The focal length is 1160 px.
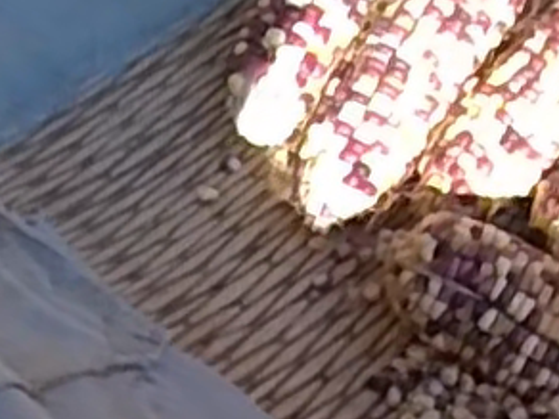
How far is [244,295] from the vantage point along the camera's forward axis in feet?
1.48

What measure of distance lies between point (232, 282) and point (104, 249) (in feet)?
0.17

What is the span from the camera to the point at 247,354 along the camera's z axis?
1.409ft

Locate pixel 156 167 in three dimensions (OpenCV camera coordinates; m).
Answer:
(-0.050, -0.017, 0.477)

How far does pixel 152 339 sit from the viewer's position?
416mm

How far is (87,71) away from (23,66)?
2.5 centimetres

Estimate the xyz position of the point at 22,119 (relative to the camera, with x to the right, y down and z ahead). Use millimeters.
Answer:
(-103, -36, 475)

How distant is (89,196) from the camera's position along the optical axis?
463mm

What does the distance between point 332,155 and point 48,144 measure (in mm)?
116

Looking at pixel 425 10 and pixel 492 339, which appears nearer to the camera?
pixel 492 339

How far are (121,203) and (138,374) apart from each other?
8.9cm

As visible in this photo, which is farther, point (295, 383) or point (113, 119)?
point (113, 119)

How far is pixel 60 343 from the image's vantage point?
0.40m

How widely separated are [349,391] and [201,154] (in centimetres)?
12.0

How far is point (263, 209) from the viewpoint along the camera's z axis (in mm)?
474

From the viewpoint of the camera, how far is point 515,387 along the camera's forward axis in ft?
1.34

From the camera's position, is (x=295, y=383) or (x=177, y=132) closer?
(x=295, y=383)

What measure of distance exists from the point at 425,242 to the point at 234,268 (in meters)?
0.08

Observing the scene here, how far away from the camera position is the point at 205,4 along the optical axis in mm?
514

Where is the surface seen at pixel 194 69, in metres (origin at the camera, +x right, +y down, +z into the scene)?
(-0.036, -0.060, 0.501)

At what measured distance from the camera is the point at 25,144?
469 mm
